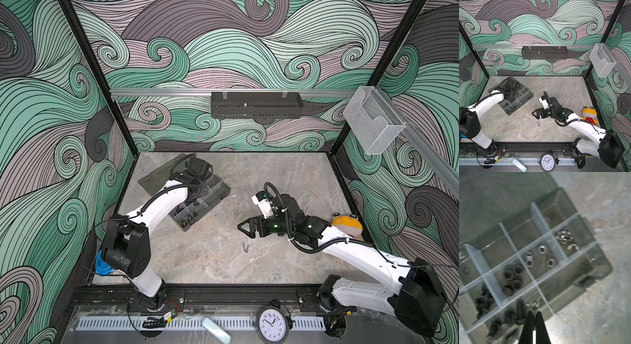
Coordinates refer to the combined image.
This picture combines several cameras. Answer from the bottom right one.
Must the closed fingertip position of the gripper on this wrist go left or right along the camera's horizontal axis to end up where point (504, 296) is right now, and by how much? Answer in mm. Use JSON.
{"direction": "left", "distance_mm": 74}

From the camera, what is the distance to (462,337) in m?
0.192

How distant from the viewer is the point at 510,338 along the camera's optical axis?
172mm

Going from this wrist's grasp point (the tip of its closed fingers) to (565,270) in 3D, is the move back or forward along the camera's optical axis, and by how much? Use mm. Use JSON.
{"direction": "forward", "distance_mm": 147}

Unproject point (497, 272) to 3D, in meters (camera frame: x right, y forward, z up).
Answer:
(-0.109, 0.208, -0.031)

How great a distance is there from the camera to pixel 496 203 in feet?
0.737

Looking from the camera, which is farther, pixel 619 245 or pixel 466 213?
pixel 619 245

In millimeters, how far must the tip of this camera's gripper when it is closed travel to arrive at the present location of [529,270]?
134

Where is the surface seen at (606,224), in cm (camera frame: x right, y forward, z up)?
(15.7, 27.2, 8.2)

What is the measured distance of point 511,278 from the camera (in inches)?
8.08

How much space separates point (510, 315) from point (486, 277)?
0.307ft

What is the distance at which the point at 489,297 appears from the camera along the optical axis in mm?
199

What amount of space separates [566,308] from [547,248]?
14.4 cm

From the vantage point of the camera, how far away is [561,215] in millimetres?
251

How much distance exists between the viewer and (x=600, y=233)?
26.7cm

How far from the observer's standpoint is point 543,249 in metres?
0.233

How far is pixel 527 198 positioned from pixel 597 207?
0.603 feet

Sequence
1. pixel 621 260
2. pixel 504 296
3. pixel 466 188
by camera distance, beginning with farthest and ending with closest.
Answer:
pixel 621 260 > pixel 466 188 > pixel 504 296

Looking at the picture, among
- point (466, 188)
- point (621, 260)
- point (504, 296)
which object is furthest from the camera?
point (621, 260)

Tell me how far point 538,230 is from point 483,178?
0.598 feet

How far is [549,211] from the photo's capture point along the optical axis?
24.6cm

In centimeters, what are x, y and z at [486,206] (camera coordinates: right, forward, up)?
(-14.3, 22.0, 11.7)

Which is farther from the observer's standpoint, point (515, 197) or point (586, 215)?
point (586, 215)

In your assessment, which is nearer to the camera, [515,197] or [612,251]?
[515,197]

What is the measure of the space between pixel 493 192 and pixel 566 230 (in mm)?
202

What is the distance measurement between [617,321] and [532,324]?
0.277 metres

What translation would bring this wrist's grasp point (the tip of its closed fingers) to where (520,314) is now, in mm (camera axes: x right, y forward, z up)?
(-40, 101, -59)
